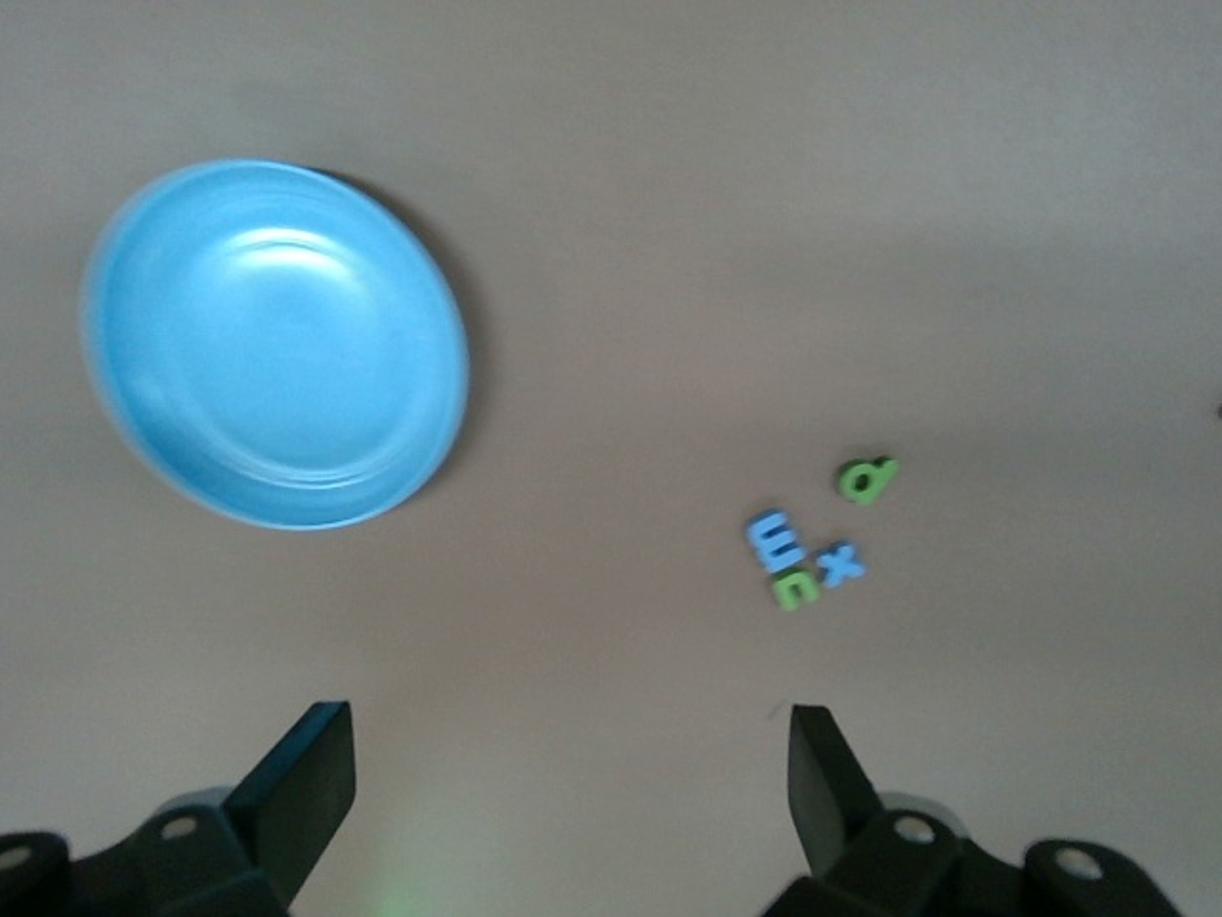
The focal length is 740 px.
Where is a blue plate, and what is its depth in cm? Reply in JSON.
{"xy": [277, 344], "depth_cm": 41.3}
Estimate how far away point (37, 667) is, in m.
0.49
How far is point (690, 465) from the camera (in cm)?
44.7
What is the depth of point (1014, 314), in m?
0.42
